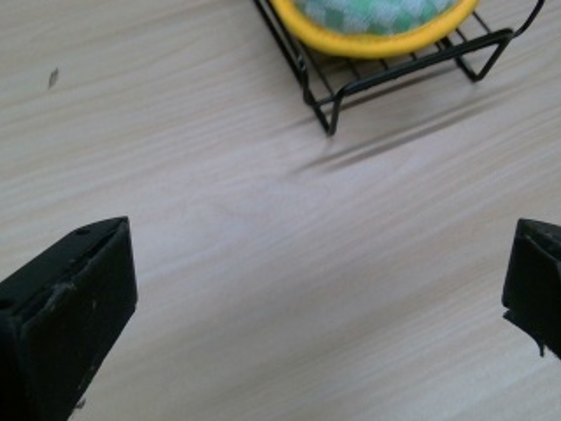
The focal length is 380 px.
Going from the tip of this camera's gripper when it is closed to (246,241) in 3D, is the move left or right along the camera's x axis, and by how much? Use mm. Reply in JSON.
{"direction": "left", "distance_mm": 29}

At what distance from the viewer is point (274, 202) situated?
0.22 m

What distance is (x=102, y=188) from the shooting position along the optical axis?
0.22m

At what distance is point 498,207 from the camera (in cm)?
21.6

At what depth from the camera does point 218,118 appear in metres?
0.24

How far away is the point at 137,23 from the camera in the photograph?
27.2 cm

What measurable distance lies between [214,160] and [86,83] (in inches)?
4.21

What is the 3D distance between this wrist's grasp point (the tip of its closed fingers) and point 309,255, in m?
0.10

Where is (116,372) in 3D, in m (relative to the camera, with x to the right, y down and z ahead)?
(-0.080, 0.079, 0.186)

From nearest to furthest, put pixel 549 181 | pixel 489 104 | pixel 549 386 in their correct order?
pixel 549 386
pixel 549 181
pixel 489 104

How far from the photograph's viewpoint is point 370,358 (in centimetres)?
18.7

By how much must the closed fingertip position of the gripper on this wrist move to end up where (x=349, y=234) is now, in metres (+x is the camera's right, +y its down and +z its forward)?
(0.028, 0.006, 0.097)

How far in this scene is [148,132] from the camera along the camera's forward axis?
0.776 feet

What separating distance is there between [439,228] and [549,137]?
3.87 inches

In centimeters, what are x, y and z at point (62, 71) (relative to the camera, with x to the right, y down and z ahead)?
(-14.7, -9.4, 25.6)

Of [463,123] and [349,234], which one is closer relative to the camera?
[349,234]

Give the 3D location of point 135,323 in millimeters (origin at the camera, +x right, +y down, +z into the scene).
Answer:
(-74, 58, 194)

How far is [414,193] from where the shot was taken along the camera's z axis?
8.63 inches

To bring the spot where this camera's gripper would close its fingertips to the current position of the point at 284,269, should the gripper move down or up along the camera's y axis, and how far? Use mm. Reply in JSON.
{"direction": "down", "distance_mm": 24}

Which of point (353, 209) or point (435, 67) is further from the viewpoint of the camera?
point (435, 67)

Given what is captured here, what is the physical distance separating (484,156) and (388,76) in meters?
0.08

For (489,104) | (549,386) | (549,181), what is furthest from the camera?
(489,104)

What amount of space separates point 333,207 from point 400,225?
0.126 ft

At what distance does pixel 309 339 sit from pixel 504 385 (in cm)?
9.6

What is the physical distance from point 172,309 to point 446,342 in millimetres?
140

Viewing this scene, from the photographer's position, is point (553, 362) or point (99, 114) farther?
point (99, 114)

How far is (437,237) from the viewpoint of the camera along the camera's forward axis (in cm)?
20.9
